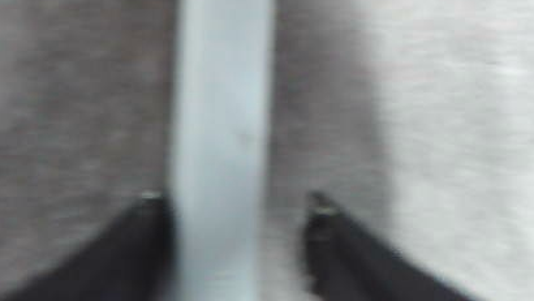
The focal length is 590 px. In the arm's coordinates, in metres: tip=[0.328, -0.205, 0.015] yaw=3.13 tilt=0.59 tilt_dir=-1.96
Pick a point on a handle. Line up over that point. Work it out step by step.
Handle: pixel (225, 106)
Going straight down, the gripper lands at: (234, 213)
Offset right in the picture: about -0.006 m
Offset up in the picture: about 0.021 m
Picture right, in the arm's axes = (cos(yaw), sin(yaw)) = (cos(3.13), sin(3.13)) = (-1.000, 0.012)
Picture up, in the arm's axes = (-sin(yaw), cos(yaw)) = (-0.012, -1.000)
Move = offset right * picture right + offset up * picture up = -0.006 * (-1.000, 0.012) + 0.021 * (-0.012, -1.000) = (0.006, -0.021) m
New position = tip + move = (0.328, -0.205) + (0.006, -0.021) = (0.334, -0.226) m
Distance to move = sqrt(0.006^2 + (-0.021)^2) = 0.022 m
Already lined up (within 0.02 m)? 0.022 >= 0.02, so no
